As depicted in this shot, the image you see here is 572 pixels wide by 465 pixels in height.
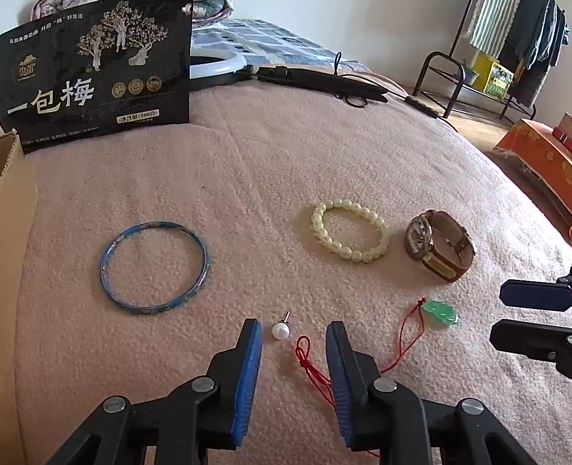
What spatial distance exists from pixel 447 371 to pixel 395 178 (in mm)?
190

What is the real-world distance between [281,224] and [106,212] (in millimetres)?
131

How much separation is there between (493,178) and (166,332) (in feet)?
1.44

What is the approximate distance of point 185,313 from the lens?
0.15 metres

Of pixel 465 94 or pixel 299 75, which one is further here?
pixel 465 94

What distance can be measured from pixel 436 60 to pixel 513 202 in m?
1.84

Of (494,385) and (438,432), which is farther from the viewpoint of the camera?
(494,385)

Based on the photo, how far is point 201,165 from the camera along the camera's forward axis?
240 mm

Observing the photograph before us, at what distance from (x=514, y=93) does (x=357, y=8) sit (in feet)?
4.84

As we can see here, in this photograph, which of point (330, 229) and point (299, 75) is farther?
point (299, 75)

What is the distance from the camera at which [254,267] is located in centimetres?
17.7

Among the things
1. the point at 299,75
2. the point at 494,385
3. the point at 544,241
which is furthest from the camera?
the point at 299,75

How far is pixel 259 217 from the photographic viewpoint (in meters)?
0.21

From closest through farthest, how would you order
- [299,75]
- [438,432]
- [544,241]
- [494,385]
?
[438,432] < [494,385] < [544,241] < [299,75]

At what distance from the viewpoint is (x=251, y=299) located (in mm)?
162

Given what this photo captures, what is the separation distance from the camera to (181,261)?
171mm

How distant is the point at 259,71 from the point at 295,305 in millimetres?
386

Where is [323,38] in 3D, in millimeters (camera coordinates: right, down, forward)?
(214, -1165, 1480)

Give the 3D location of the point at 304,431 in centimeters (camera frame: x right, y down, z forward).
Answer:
(0.8, 9.3, 11.5)

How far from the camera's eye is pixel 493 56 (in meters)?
1.43

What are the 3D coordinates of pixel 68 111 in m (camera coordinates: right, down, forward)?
(-0.228, -0.132, 0.228)

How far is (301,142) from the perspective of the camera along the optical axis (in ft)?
0.96

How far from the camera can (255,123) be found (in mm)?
311
